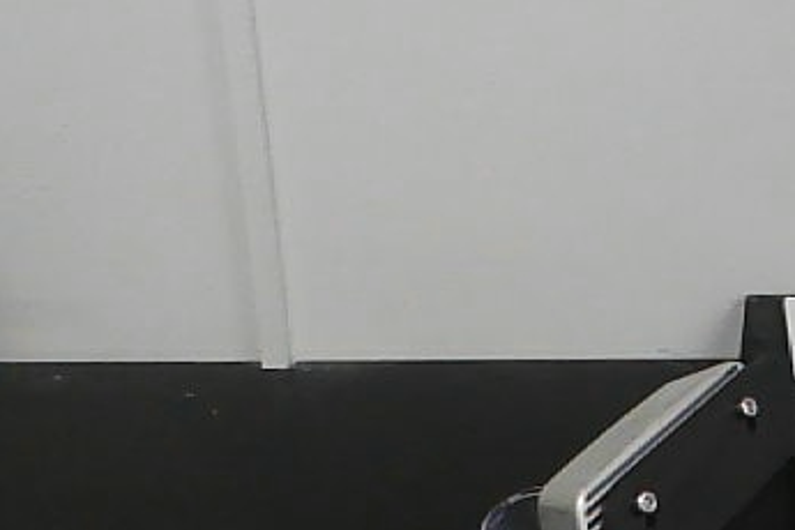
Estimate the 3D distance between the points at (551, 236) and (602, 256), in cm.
5.0
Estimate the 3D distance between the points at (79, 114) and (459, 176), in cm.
33.0
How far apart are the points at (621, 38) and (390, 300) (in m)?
0.32
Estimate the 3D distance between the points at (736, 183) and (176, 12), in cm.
49.5
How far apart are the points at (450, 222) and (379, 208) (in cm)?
6.4
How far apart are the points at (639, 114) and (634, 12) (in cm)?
8.6
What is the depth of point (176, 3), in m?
0.93
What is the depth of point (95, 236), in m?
1.02
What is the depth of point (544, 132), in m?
0.98
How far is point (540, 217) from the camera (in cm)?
101.3
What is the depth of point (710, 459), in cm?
29.5
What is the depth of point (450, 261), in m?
1.03
